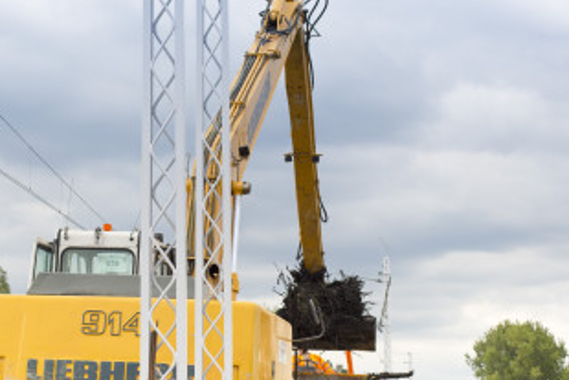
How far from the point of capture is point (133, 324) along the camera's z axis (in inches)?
511

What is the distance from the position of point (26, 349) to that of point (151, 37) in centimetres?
358

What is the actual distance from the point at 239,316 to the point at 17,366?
245cm

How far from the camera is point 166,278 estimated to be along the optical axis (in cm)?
1356

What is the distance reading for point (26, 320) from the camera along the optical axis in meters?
12.8

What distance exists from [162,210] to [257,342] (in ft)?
6.94

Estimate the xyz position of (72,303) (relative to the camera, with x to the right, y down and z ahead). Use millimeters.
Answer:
(-2286, 1223, 12918)

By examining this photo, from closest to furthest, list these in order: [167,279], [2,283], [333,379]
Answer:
[167,279], [333,379], [2,283]

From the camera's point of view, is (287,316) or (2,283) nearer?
(287,316)

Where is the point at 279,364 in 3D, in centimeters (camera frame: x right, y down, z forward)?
(-5, 208, 1439)

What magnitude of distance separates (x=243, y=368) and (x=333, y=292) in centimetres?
705

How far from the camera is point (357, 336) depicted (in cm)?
1986

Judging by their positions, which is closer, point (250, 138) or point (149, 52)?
point (149, 52)

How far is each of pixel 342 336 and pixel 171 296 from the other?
6.37 m

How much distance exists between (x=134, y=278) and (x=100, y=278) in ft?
1.38

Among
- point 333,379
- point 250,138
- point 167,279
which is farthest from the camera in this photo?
point 333,379

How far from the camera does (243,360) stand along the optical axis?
1282 centimetres

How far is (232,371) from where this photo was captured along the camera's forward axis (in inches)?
483

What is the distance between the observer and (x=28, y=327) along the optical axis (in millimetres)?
12813

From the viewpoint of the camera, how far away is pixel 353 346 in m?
20.0

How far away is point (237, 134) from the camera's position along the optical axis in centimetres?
1537

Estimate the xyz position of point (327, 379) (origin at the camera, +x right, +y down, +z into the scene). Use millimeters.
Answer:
(703, 3066, 19624)

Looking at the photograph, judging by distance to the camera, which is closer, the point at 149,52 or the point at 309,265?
the point at 149,52
